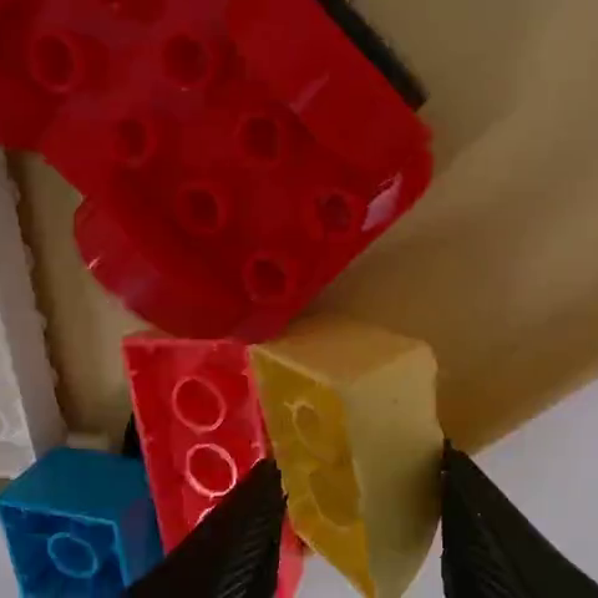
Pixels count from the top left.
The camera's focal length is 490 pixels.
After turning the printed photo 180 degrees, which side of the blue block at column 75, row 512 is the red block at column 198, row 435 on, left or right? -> left
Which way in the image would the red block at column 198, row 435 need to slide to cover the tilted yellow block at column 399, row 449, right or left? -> right
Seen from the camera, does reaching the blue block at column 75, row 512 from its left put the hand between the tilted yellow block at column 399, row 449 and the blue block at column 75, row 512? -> no
